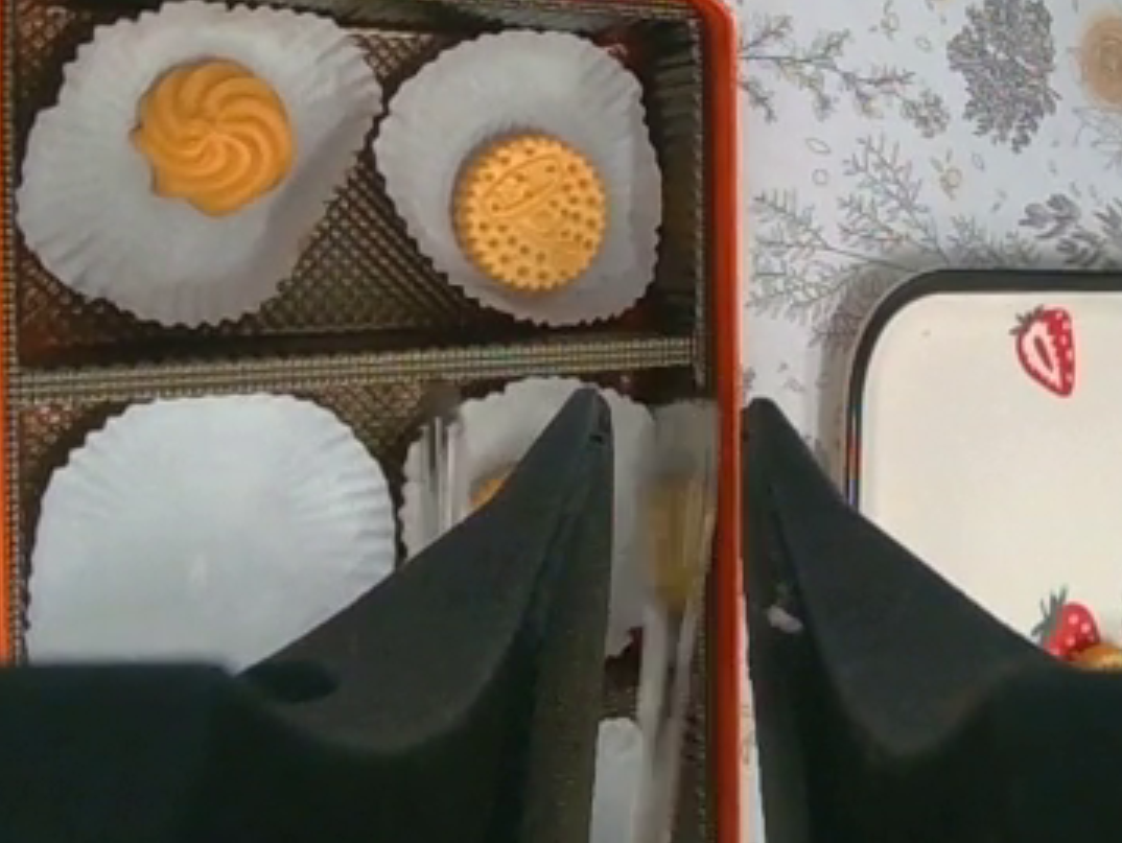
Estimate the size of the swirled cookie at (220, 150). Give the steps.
Physical size: about 4.0 cm
Opposite edges: (179, 68), (246, 202)
Apparent size = sqrt((246 - 179)^2 + (202 - 68)^2) = 150 px
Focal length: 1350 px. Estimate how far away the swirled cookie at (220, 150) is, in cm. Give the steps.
Distance = focal length * physical size / apparent size = 1350 * 4.0 / 150 = 36.0 cm
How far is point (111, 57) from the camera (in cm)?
35.3
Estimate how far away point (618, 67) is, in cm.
42.8
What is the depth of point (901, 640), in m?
0.08
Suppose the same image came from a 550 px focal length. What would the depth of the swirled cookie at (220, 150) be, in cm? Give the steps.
Distance = focal length * physical size / apparent size = 550 * 4.0 / 150 = 14.7 cm
